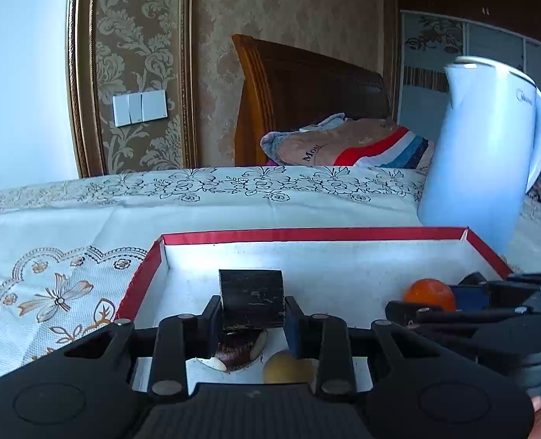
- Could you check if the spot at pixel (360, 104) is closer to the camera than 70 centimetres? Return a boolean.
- false
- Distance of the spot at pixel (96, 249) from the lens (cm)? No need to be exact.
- 26 centimetres
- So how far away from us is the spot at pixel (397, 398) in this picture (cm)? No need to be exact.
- 5 centimetres
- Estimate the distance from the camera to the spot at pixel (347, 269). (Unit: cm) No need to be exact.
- 25 centimetres
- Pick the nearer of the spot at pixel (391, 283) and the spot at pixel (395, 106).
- the spot at pixel (391, 283)
